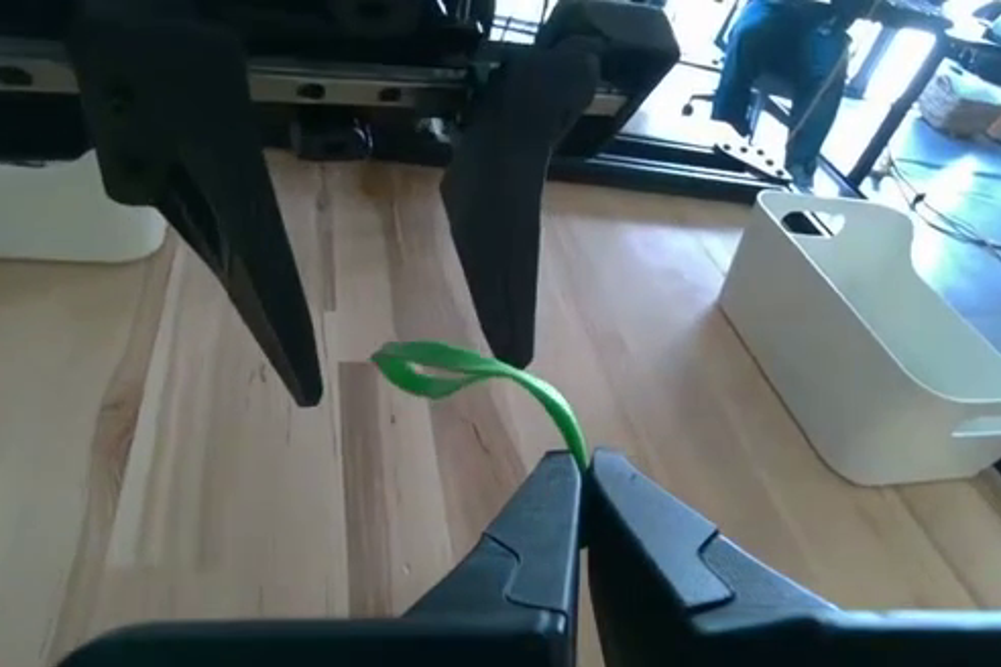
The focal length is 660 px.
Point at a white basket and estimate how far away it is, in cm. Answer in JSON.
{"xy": [912, 403], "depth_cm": 33.4}
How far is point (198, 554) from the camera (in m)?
0.25
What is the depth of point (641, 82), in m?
0.19
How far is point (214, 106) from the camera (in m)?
0.13
